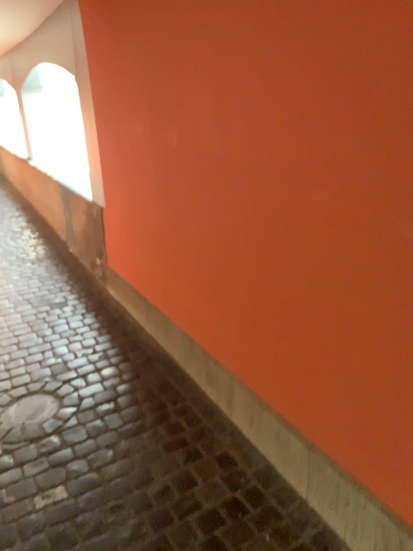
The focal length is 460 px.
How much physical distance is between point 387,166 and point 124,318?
7.36ft

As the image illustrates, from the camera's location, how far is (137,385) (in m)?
2.35

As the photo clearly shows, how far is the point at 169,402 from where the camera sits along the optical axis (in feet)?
7.28

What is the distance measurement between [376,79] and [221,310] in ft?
3.76

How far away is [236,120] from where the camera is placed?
160cm

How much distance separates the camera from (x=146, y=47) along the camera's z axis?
2.09 m

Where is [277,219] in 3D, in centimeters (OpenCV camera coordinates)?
(23, -18, 151)

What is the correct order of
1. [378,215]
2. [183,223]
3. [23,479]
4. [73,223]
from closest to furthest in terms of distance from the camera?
[378,215]
[23,479]
[183,223]
[73,223]

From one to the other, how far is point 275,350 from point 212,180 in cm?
70

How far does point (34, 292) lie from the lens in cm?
349

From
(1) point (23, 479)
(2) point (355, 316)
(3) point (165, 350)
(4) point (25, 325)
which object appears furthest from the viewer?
(4) point (25, 325)

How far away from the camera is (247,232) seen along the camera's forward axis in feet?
5.54

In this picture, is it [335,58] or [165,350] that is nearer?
[335,58]

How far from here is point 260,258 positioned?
165 centimetres

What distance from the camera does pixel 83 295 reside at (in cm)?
342

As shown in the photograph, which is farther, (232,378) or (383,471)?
(232,378)

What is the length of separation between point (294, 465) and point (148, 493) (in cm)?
55

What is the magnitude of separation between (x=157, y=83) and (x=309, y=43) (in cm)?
101

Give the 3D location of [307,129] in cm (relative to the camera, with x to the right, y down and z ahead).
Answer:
(28, -41, 130)

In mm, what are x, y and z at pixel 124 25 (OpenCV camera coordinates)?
(-400, -1201, 2242)

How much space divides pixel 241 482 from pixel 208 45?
1611 mm

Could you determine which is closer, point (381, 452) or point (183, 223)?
point (381, 452)

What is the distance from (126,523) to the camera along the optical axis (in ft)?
5.29
